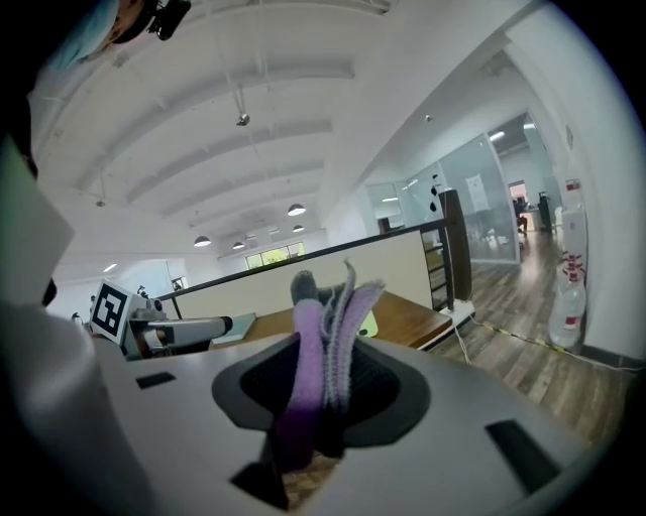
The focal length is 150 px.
Q: From where this photo was taken, how far away is the spot at (447, 141) (feet)? Answer in a sentence.
A: From where the picture was taken, the spot at (447, 141) is about 7.0 ft away.
Q: how far past the spot at (359, 127) is the spot at (306, 121), depth-wise
In feet, please. Answer in a sentence.
A: With the spot at (359, 127) set to zero depth, the spot at (306, 121) sits at 1.8 ft.
Q: Is the spot at (194, 229) further back in the scene than the spot at (374, 311)? Write 1 for yes and 0 for no.
A: 1
Q: What's the depth to the spot at (372, 379) (feet)? Answer in a sentence.
A: Relative to the camera, the spot at (372, 379) sits at a depth of 0.2 ft.
